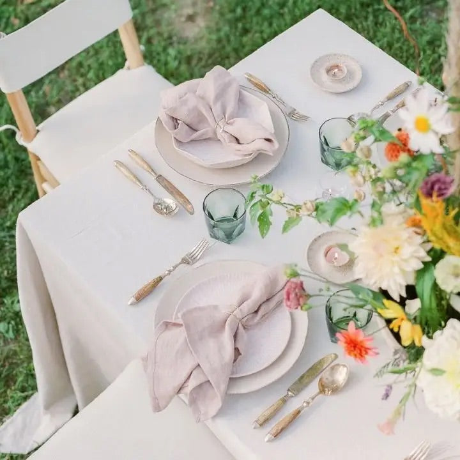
### From where this photo was taken, how far away is the knotted napkin at (208, 345) in meters?
1.91 metres.

### Please estimate how far the silver fork at (158, 279) lies from the knotted napkin at (208, 345). Give it in meters.
0.19 metres.

### How far off is the white dinner plate at (232, 268) from the spot at pixel (216, 385) in meters?
0.25 metres.

### Say the depth of the white dinner plate at (232, 268). Give it in meters.
2.03 metres.

### What distance separates the silver knife at (296, 388) from the camera in meters?
1.90 metres.

### Q: distance between the silver knife at (296, 388) and the silver spoon at (324, 388) in meters?
0.05 metres.

